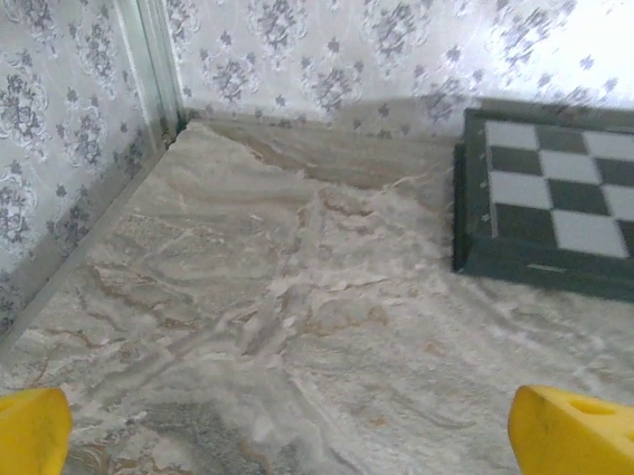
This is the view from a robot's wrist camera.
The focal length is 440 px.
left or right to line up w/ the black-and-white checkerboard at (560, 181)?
right
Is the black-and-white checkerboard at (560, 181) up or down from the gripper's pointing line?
down
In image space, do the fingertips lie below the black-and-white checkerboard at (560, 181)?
yes
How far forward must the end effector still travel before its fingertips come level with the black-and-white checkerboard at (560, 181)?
25.8 cm
